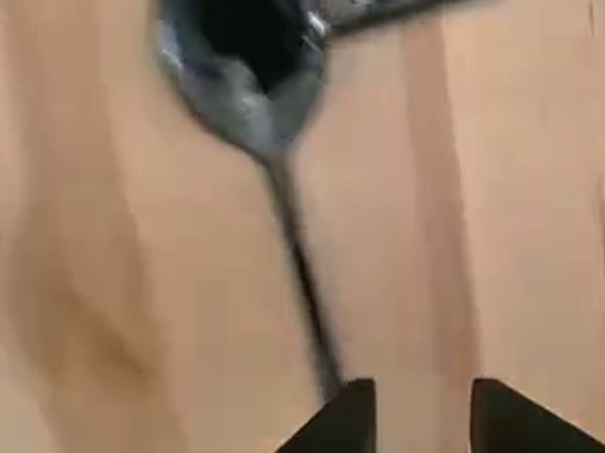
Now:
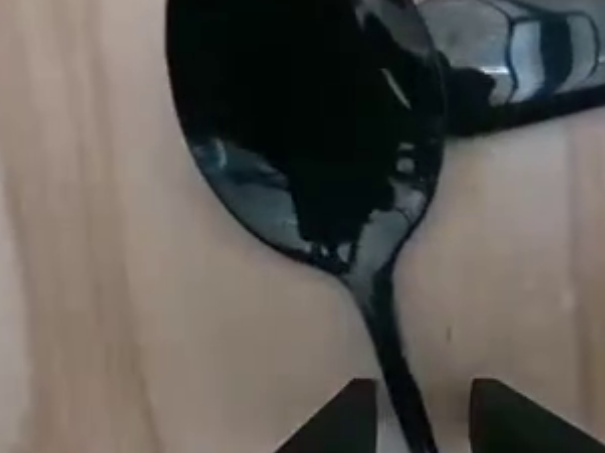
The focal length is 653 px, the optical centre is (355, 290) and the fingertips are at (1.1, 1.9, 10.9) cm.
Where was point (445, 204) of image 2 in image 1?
[328, 90]
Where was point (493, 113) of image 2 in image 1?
[349, 20]
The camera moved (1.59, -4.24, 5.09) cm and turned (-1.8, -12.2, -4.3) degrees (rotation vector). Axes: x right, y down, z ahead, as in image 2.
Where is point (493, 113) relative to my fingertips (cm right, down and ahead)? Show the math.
Same point in image 1: (349, 20)
Lens distortion: small
With the camera's turn undone = (349, 20) rotated by (1.8, 12.2, 4.3) degrees = (513, -6)
Disparity in y = -6 - 113 = -119 px
Pixels from centre = -6 - 290 = -296 px
Depth = (focal length · move down - pixels from centre · move ahead) / disparity = (653 · (-4.24) - (-296) · 5.09) / (-119) = (-2768.72 - (-1506.64)) / (-119) = -1262.08 / (-119) = 10.6 cm
Right of the camera = (x - centre x) · depth / focal length = (493 - 355) · 10.6 / 653 = 2.2 cm
Down from the camera = (y - centre y) · depth / focal length = (113 - 290) · 10.6 / 653 = -2.9 cm
Offset = (right, down, depth) - fingertips = (2.2, -2.9, 10.6) - (1.1, 1.9, 10.9) = (1.1, -4.8, -0.3) cm
Is that point where the fingertips would close? no
